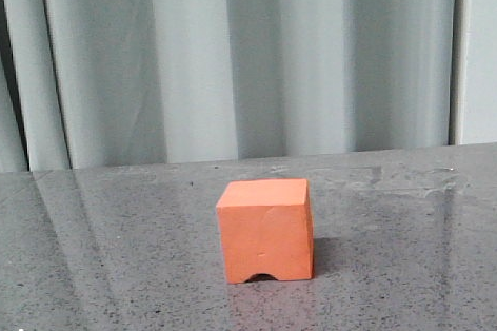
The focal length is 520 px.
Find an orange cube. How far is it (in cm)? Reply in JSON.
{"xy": [264, 215], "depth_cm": 35.5}
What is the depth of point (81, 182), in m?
0.65
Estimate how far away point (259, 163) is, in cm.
70.0
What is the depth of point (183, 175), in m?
0.66
